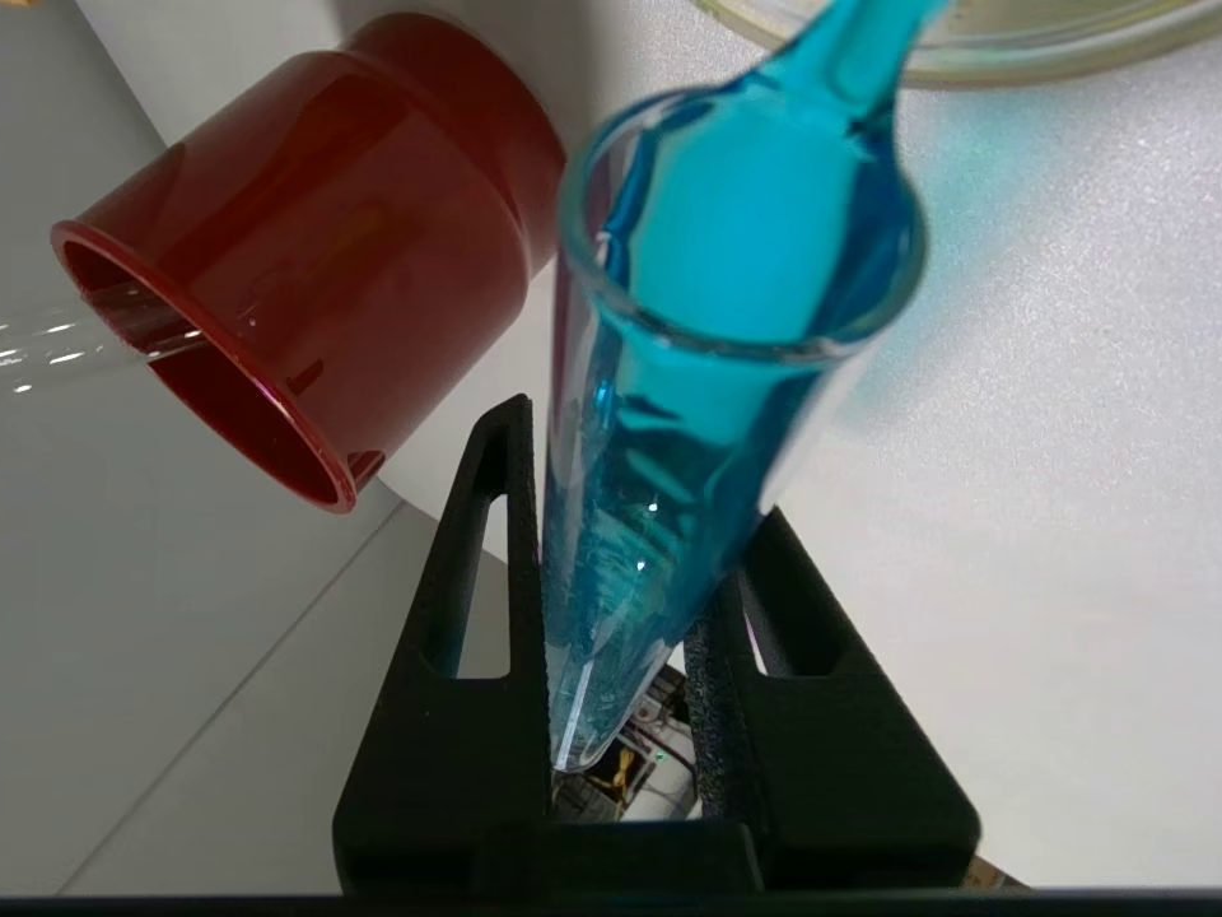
| approx. length of the dark red cup | 11.6 cm |
| the dark red cup_width | 7.3 cm |
| depth to the dark red cup | 15.6 cm |
